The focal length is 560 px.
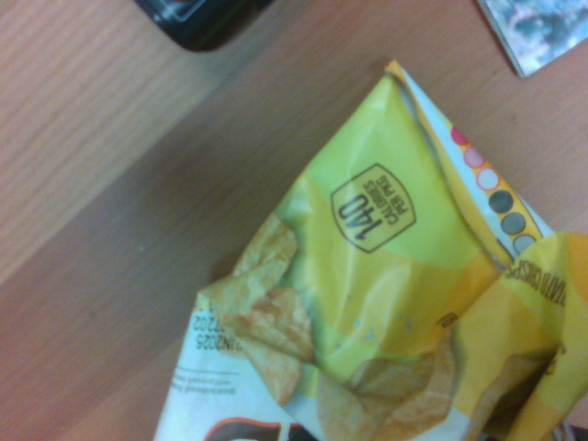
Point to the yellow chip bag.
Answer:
[395, 277]

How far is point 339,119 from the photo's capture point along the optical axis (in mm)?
165

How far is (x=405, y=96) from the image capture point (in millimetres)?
150
